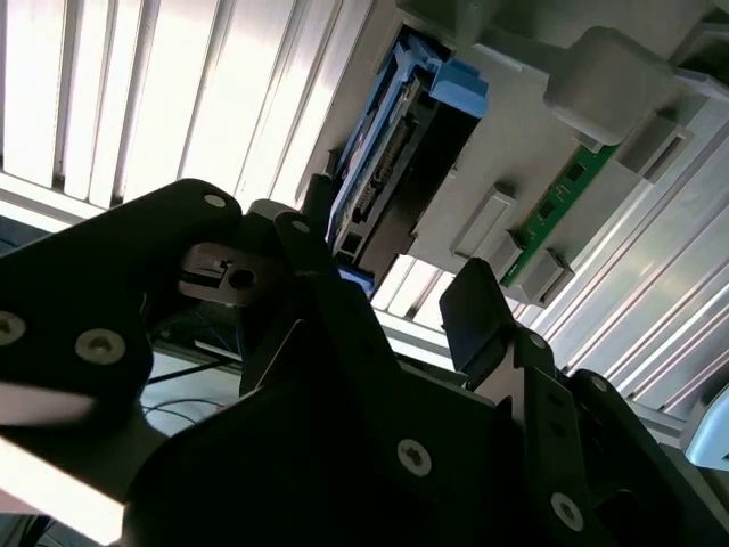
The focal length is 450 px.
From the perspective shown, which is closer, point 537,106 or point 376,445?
point 376,445

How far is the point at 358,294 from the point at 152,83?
25.7 cm

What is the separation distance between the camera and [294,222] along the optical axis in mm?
115

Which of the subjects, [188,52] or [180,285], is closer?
[180,285]

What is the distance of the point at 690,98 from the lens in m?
0.27

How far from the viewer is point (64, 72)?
275 mm

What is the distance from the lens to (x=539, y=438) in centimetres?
8.0

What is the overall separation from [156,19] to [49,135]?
0.362ft

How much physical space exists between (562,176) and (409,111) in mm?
196

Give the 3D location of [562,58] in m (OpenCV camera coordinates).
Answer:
(0.068, -0.072, 0.152)

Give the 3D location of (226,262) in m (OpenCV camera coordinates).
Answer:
(-0.031, -0.002, 0.101)

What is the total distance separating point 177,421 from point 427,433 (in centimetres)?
164.0

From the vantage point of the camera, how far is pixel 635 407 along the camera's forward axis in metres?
0.43

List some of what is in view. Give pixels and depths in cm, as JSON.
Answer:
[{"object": "disk", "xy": [387, 171], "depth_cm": 14.9}]

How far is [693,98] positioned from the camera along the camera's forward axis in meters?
0.27

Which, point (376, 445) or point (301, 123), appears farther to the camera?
point (301, 123)

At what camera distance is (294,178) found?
0.31 m

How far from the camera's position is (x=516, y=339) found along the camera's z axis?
0.12m
